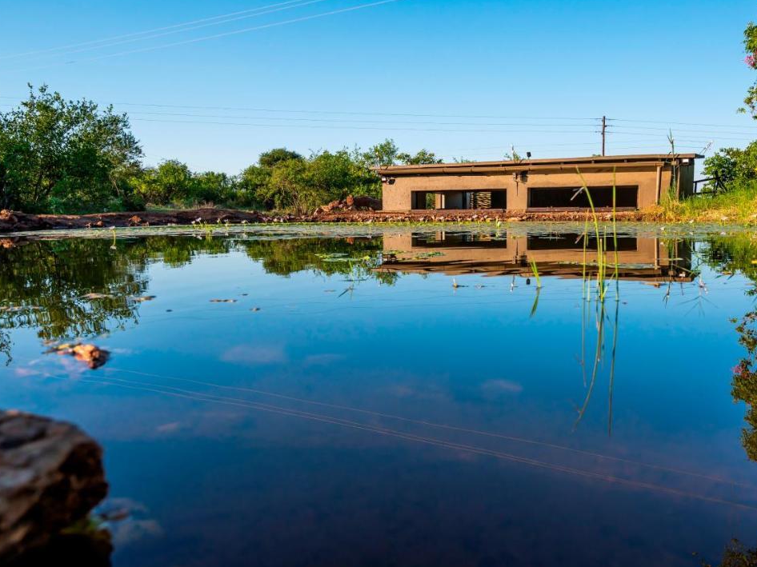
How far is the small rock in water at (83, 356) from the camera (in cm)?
252.0
